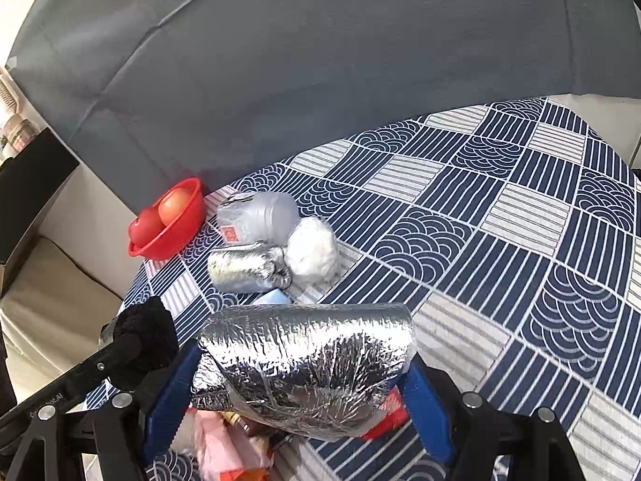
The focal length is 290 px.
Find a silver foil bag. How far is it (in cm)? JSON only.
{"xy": [315, 371], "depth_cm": 9.4}
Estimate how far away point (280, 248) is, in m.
0.27
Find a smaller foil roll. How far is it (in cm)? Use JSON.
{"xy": [252, 267], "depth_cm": 26.0}
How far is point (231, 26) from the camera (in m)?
0.27
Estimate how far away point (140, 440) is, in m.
0.06
